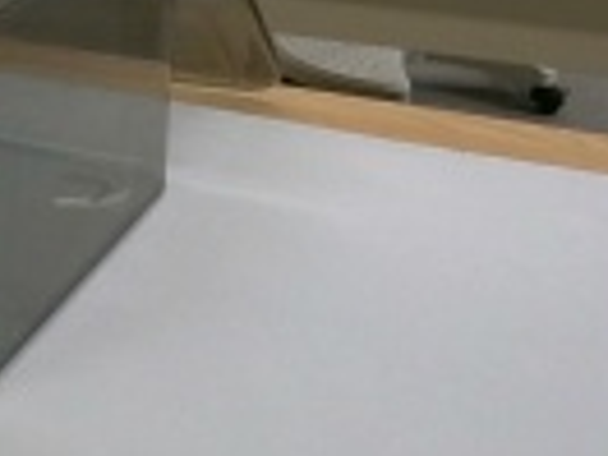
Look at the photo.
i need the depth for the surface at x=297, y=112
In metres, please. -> 0.502
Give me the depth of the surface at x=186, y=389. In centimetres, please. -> 26.5
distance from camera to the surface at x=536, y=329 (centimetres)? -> 31.1
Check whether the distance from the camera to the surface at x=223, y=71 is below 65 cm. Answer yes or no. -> yes
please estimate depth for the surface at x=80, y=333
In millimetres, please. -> 281
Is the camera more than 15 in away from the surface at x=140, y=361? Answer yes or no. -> no
